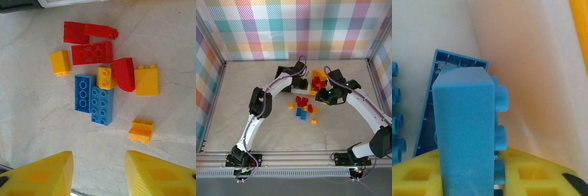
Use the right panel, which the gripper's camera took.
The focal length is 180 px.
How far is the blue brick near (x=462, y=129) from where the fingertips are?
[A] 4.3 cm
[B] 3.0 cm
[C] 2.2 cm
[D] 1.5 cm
A
